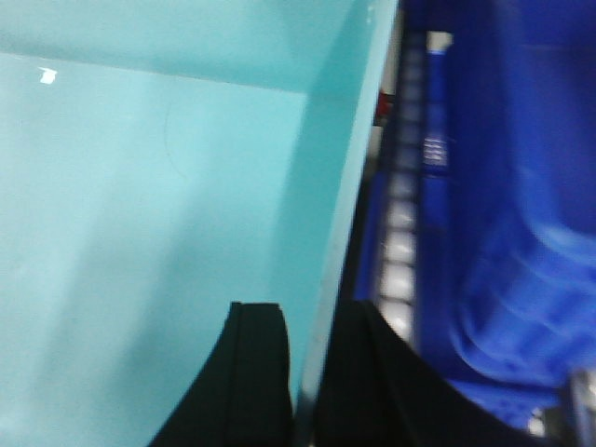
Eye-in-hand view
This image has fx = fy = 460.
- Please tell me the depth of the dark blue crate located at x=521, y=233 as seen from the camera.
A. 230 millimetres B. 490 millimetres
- A.
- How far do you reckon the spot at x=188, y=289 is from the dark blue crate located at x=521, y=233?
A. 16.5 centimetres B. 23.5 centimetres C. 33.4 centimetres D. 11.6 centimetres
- A.
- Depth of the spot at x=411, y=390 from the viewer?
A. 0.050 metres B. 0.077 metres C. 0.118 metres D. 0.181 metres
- B.
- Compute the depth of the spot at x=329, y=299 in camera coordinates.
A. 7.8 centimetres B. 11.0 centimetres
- B.
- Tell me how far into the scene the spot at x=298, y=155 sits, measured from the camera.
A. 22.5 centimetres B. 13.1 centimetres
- A.
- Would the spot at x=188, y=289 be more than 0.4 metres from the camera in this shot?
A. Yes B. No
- B.
